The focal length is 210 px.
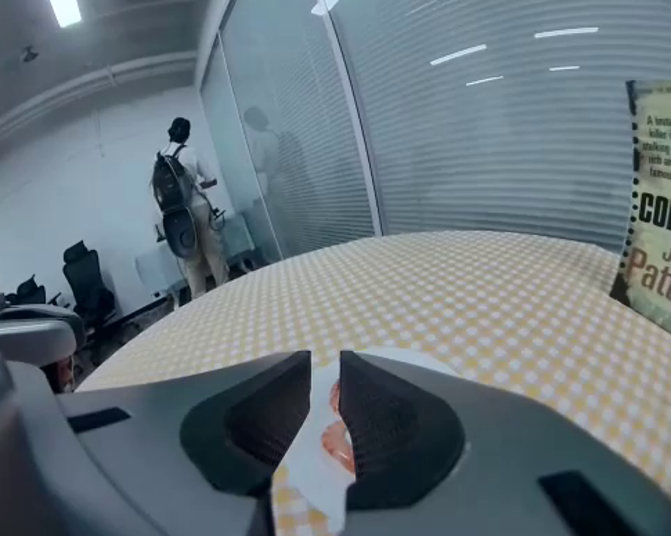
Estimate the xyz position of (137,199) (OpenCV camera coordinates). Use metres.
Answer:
(-2.272, -0.749, 1.747)

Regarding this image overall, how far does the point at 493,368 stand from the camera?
164 millimetres

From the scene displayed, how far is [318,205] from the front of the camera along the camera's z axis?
103.6cm

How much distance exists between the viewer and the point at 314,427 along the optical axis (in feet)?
0.502

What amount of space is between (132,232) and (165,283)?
83.8 centimetres

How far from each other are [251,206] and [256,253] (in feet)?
2.176

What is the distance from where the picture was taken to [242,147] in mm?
1412

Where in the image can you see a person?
[188, 213]

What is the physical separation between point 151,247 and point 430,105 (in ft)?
9.397

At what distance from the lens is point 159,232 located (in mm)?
1960

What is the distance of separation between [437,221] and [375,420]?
0.653 m

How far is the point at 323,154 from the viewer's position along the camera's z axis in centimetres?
84.1

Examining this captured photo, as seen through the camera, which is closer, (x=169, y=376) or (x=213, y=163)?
(x=169, y=376)

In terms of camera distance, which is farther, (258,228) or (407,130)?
(258,228)

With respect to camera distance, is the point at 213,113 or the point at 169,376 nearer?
the point at 169,376

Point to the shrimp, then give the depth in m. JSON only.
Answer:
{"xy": [336, 439], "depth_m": 0.141}

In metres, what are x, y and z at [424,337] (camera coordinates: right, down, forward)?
(0.100, 0.079, 0.224)

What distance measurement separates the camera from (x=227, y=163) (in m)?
1.835

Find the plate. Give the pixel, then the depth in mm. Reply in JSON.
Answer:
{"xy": [412, 357], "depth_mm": 195}

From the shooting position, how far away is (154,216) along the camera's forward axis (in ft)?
6.211
